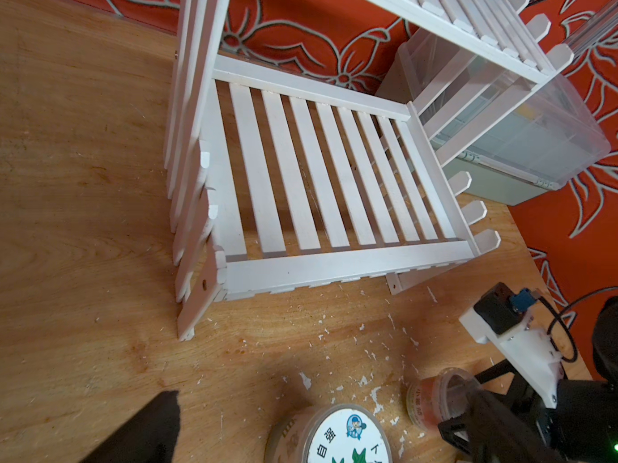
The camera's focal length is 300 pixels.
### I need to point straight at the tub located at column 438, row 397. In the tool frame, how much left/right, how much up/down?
0.135 m right, 0.222 m down

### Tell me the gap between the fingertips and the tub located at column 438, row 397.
Approximately 0.308 m

